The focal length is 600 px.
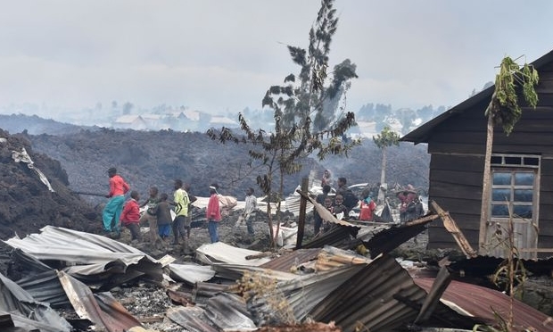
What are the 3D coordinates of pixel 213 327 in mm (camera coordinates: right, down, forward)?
(-680, 1753, 6475)

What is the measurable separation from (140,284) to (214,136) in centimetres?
438

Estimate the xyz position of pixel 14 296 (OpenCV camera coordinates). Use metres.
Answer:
(-2.85, 1.42, 6.53)

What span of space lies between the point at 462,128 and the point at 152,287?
7097 mm

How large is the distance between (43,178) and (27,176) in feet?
1.77

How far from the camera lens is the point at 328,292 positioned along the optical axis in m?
5.33

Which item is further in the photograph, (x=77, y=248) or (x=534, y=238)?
(x=534, y=238)

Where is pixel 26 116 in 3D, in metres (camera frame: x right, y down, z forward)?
(-30.67, -6.05, 74.00)

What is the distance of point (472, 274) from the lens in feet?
22.8

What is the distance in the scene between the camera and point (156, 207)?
14.0 metres

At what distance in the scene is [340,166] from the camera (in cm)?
4498

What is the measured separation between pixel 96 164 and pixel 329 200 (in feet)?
65.5

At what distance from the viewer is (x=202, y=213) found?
63.8 feet

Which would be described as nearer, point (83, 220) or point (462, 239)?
point (462, 239)

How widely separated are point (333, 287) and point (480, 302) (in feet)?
4.88

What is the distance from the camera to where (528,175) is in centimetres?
1188

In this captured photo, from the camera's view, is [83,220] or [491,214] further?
[83,220]

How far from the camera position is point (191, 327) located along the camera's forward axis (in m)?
6.54

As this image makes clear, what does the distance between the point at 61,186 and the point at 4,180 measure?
9.68 ft

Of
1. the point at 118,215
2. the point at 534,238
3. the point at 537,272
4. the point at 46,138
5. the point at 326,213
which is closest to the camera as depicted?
the point at 537,272

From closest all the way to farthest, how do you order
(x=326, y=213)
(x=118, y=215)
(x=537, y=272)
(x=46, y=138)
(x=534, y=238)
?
(x=537, y=272) < (x=326, y=213) < (x=534, y=238) < (x=118, y=215) < (x=46, y=138)

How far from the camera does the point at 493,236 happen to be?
496 cm

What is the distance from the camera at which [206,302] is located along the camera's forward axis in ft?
24.0
